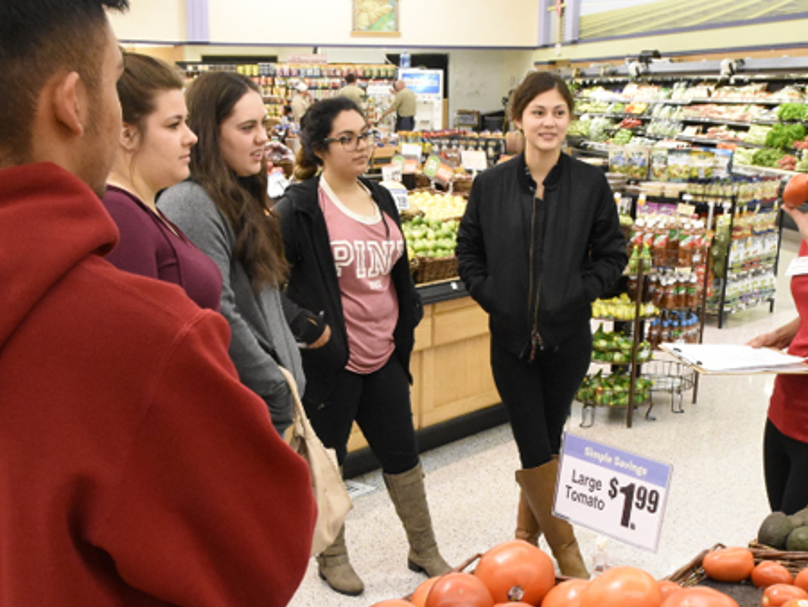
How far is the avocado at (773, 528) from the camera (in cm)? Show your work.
Endpoints: (782, 512), (768, 547)
True size ≈ 8.8 cm
Apparent size = √((782 − 768)² + (547 − 512)²) = 38 px
Focal length ≈ 910 px
Distance = focal length × true size ÷ apparent size = 910 × 8.8 ÷ 38 = 210.7 cm
